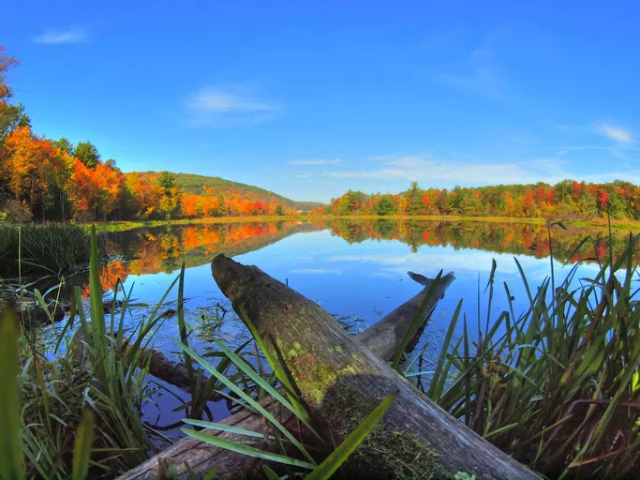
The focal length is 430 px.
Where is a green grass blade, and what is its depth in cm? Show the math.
Pixel: (246, 399)
Edge pixels: (178, 343), (314, 460)
Apparent size = √((314 - 178)² + (460 - 343)²) = 179 px
True size ≈ 38.0 cm
Depth = focal length × true size / apparent size = 430 × 38.0 / 179 = 91.3 cm
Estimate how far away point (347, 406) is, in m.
0.906
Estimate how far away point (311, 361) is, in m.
0.937
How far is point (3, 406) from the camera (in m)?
0.705
